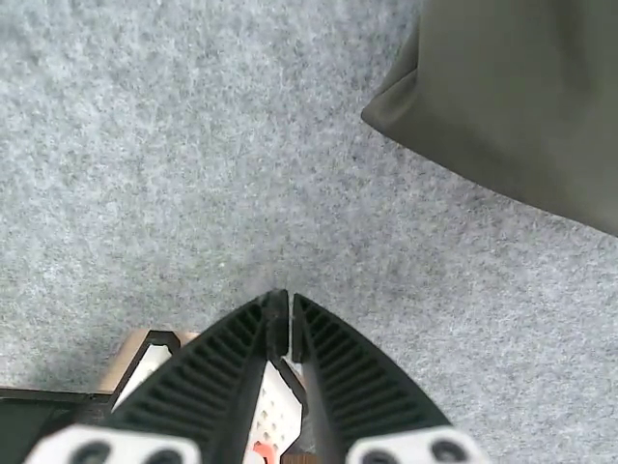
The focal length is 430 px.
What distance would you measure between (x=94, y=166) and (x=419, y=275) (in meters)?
0.168

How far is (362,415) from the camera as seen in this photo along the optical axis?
0.278 ft

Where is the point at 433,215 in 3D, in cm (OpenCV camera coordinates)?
(5.6, -0.8, 21.2)

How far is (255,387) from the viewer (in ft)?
0.345

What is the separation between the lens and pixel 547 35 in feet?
0.464

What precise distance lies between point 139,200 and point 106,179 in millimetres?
17

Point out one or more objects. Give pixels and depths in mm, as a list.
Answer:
- dark shirt [521,107]: 149 mm

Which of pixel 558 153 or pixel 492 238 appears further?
pixel 492 238

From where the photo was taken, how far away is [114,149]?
0.659 feet

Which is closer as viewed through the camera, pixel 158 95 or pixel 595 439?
pixel 158 95

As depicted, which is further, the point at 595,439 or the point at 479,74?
the point at 595,439

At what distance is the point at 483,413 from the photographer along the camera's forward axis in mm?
268

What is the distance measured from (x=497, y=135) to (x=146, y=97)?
0.476ft

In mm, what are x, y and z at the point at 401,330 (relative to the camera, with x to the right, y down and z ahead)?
(46, 54, 242)

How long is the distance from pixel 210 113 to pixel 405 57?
8.6cm

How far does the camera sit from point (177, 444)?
71 mm

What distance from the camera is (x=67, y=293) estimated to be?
23.6 centimetres

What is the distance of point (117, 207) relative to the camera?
0.214m
